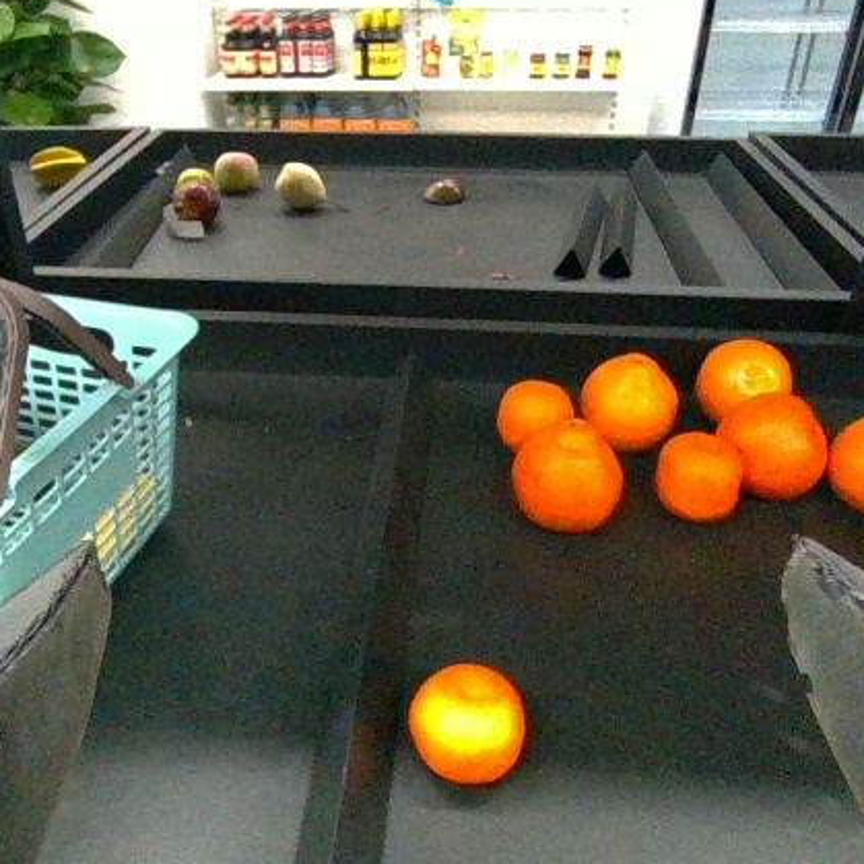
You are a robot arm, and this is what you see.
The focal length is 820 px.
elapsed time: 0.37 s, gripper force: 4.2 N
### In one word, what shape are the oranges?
Round

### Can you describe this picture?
A gripper is held over black store-style display trays with several oranges, a light teal basket on the left, a few other pieces of fruit further back, and shelves of bottles and jars in the background.

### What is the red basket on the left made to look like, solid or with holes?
The basket is light teal, not red, and it has holes in its sides.

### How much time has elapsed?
0.37 s

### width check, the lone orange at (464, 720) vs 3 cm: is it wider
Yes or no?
yes

